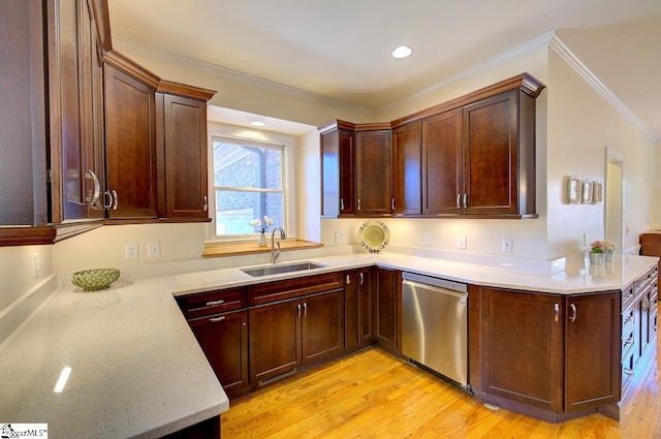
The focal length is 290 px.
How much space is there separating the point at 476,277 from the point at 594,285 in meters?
0.69

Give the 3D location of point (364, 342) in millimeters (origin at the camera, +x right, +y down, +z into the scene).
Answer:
(336, 1229, 2945)

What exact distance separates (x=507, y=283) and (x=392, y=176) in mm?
1558

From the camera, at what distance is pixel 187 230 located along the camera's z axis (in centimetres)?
256

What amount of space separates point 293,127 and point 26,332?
2.70 m

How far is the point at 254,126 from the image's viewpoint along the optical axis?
3219 mm

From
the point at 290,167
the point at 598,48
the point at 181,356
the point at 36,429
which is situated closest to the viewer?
the point at 36,429

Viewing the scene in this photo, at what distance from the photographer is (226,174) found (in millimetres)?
3139

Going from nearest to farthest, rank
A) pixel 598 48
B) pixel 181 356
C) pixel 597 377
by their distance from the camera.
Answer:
pixel 181 356 → pixel 597 377 → pixel 598 48

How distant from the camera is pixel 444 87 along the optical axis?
3.00 metres

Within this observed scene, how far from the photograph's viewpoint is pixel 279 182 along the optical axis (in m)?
3.51

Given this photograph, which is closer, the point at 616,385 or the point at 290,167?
the point at 616,385

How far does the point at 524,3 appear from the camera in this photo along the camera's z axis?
1885 mm

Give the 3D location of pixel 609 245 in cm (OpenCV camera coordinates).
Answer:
(247, 23, 261)

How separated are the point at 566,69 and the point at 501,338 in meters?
2.32

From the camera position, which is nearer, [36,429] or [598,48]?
[36,429]

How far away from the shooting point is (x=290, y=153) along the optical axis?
3.55 metres

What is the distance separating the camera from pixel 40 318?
4.79ft

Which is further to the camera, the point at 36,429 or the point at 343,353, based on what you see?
the point at 343,353

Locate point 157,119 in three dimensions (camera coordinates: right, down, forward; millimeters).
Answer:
(-1224, -709, 2084)

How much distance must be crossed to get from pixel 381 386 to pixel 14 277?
7.82ft

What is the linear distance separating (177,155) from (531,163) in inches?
107

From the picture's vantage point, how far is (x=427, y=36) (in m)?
2.24
